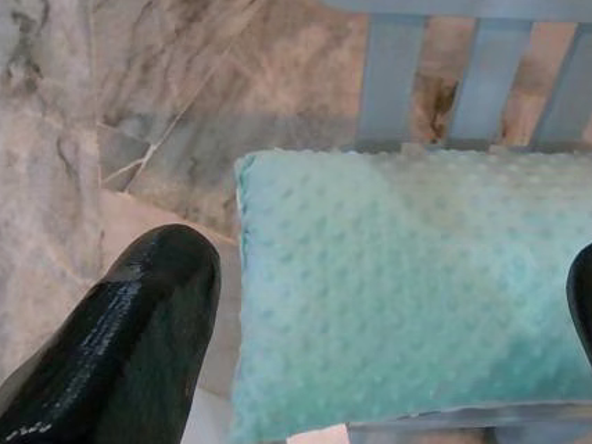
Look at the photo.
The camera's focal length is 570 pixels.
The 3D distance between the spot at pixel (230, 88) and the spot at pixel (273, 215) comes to 56.7 centimetres.
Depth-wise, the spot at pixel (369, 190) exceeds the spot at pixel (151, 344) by 38.2 centimetres.
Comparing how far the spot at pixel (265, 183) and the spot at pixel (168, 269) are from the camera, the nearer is the spot at pixel (168, 269).
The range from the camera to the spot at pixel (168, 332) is 8.0 centimetres.
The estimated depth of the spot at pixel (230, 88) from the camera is 96.8 centimetres.
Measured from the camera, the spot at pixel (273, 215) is 45.4 centimetres away.
